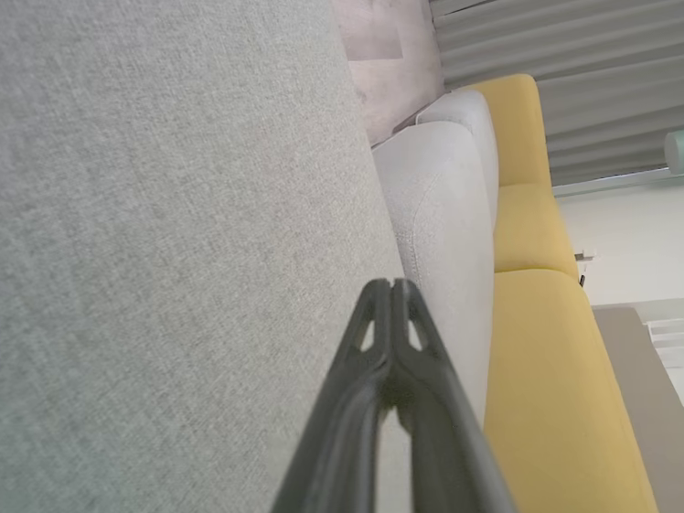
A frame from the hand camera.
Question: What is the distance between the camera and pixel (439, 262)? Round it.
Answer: Close to 0.68 m.

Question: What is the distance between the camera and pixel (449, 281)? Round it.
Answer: Close to 0.72 m.

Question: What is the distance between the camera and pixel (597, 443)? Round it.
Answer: Close to 0.88 m.

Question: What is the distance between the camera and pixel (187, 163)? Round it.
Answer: Close to 0.17 m.

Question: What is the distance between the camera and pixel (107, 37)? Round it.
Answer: Close to 0.15 m.

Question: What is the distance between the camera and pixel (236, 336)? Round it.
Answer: Close to 0.18 m.

